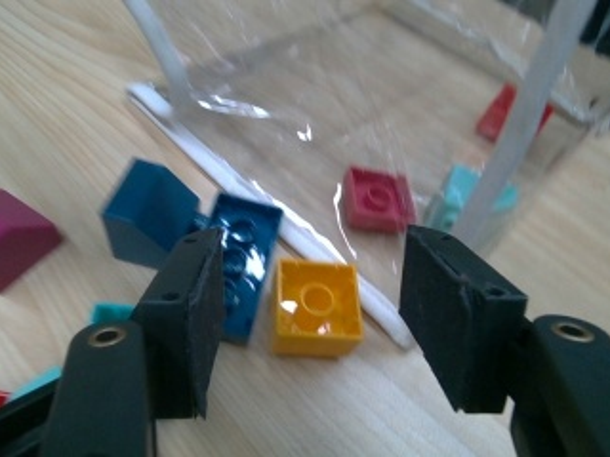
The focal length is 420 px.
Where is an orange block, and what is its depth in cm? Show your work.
Position in the image: (317, 311)
Edge pixels: (318, 263), (318, 355)
Size in pixels = 355 - 263 = 92 px
True size ≈ 3.4 cm
Distance = focal length · true size / size in pixels = 420 · 3.4 / 92 = 15.5 cm
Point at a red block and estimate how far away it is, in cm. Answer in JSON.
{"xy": [0, 235], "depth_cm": 14.5}
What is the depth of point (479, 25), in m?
0.354
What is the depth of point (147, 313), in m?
0.069
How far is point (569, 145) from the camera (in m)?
0.277
